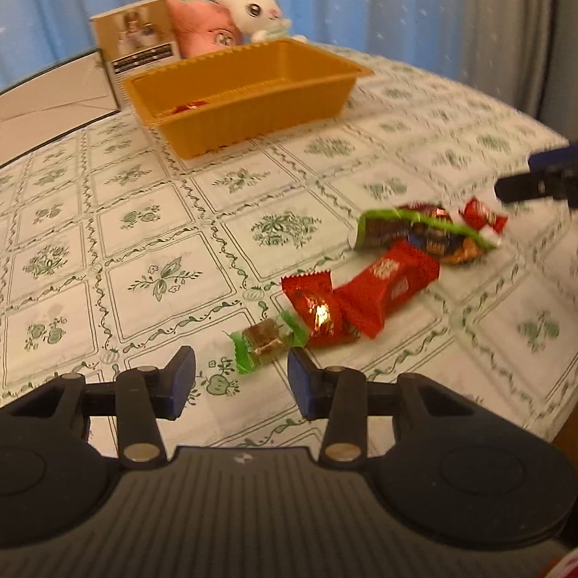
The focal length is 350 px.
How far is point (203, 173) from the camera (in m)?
0.338
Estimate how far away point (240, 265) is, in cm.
24.4
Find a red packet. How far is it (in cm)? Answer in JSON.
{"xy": [309, 293], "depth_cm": 19.3}
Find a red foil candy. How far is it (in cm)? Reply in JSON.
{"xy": [404, 271], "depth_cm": 18.2}
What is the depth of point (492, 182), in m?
0.267
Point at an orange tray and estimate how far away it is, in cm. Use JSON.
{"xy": [245, 104], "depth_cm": 32.2}
